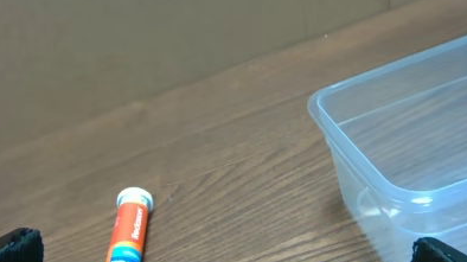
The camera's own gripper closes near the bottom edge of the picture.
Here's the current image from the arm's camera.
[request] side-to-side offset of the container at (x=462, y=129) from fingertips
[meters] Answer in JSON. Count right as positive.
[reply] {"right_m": 0.214}
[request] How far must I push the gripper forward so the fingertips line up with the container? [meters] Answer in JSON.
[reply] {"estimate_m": 0.234}
